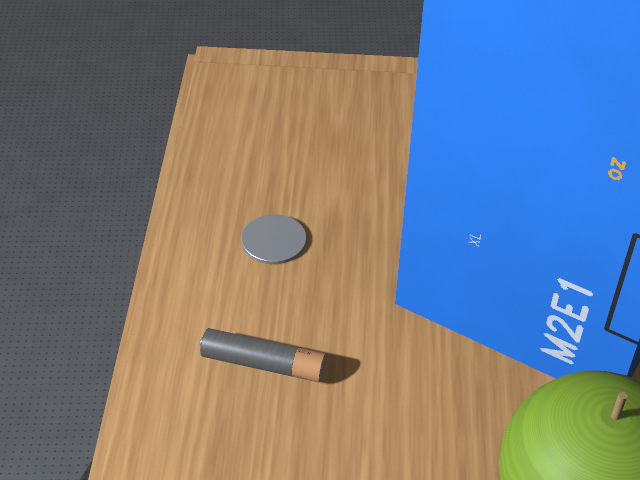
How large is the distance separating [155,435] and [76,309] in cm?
166.8

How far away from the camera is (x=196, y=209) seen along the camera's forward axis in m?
0.47

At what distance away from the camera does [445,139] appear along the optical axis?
1.190ft

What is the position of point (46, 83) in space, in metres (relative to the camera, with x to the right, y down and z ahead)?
(-0.582, -0.333, 2.445)

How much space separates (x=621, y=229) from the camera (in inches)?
13.66

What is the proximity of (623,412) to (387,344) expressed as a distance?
107 mm

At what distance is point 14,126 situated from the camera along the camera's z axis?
2.35 m

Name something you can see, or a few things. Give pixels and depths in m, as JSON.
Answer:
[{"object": "coin", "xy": [274, 239], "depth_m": 0.451}]

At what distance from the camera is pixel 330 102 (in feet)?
1.68

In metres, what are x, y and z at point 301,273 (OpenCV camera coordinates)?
(-0.007, 0.013, 0.441)

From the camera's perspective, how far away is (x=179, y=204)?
0.47 meters

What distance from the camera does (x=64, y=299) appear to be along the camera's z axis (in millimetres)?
2030

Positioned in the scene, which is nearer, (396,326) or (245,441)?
(245,441)

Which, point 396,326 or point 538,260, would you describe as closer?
point 538,260

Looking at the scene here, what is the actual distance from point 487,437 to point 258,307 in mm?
98

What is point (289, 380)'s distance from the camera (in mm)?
406

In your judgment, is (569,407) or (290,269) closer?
(569,407)
